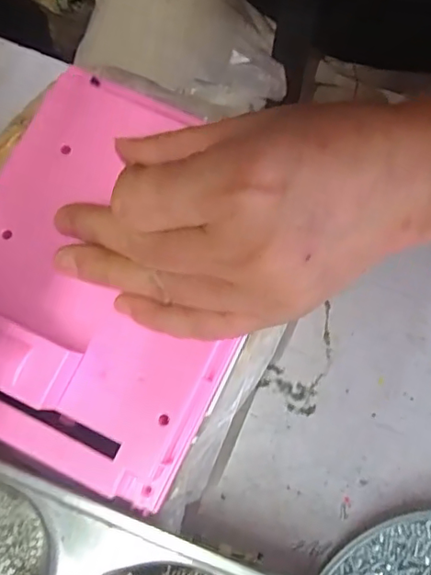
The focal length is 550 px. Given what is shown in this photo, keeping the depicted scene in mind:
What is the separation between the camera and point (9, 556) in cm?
26.1

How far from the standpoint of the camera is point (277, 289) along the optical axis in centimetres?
18.8

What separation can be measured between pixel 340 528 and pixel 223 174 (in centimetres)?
17.8

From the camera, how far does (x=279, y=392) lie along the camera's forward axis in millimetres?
273

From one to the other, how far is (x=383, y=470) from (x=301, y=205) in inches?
5.88

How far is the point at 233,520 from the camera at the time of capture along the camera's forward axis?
10.31 inches

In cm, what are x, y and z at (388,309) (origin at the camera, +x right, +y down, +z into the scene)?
(8.9, 1.1, 27.4)

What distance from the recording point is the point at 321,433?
26.6cm

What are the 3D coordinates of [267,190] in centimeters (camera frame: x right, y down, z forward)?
(1.7, -3.1, 17.3)

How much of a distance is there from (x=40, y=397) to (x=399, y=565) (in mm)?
170

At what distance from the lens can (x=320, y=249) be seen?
0.186 m

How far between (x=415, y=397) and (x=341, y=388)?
0.121 ft

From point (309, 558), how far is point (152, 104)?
0.719 feet

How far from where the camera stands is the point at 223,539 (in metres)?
0.259

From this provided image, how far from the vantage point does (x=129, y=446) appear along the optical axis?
219mm

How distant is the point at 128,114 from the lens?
24.8 cm

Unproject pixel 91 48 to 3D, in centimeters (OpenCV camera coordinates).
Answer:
(-8.9, -17.7, 41.6)
